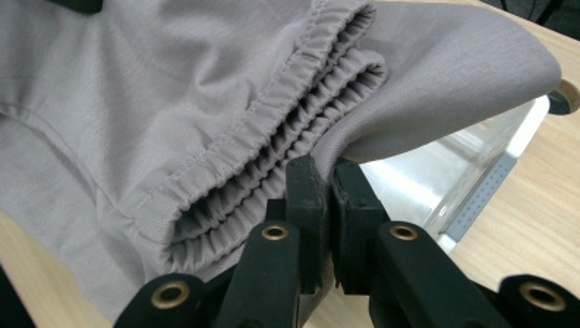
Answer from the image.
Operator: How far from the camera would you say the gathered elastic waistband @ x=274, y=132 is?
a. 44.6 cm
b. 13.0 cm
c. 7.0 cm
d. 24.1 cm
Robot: b
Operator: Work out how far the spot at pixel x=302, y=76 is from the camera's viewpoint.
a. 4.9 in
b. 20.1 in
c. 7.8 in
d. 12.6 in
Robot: a
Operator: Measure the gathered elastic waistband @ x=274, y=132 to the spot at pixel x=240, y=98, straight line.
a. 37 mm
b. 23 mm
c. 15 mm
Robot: a
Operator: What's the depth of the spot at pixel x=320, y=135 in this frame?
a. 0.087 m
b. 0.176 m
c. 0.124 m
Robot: c
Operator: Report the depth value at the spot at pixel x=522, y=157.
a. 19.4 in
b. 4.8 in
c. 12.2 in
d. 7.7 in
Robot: c
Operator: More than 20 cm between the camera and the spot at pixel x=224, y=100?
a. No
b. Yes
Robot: a
